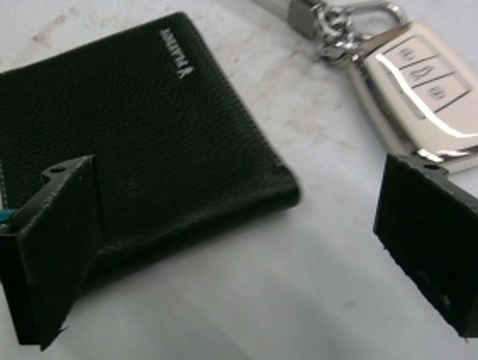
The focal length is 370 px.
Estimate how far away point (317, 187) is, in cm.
13.5
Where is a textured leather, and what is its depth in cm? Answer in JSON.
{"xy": [104, 101], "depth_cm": 14.6}
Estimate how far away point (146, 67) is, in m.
0.154
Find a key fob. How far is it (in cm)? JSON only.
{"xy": [443, 118], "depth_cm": 12.8}
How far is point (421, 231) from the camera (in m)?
0.086
